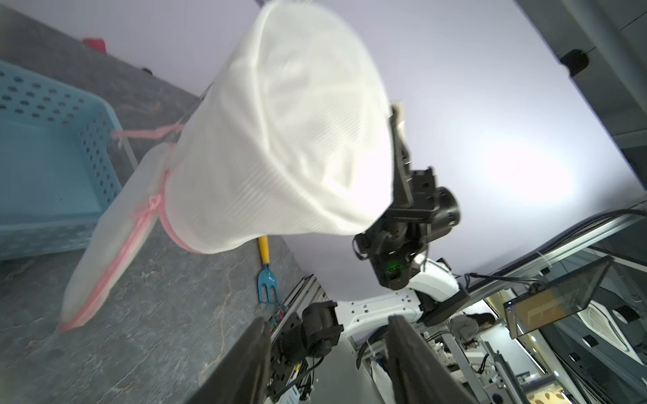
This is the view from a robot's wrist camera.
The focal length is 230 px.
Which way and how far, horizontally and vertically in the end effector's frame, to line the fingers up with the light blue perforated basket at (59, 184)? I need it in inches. left 14.8 inches, then down 1.5 inches
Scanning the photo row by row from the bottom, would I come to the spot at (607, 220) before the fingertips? no
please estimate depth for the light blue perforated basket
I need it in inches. 12.6 inches
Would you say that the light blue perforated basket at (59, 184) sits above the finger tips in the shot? yes
